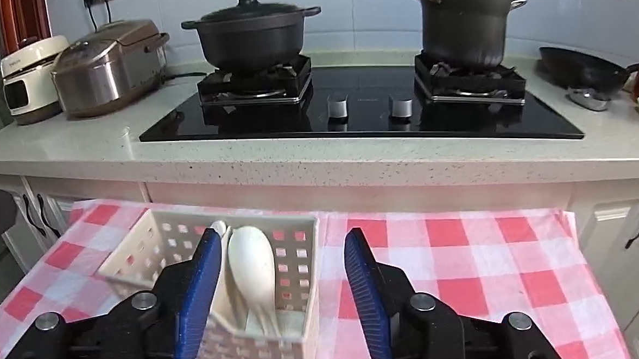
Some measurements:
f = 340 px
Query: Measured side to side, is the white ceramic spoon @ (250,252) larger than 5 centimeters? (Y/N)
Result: N
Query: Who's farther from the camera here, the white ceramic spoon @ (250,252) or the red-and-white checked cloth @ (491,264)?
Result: red-and-white checked cloth
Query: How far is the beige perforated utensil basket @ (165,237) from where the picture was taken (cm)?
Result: 28.4
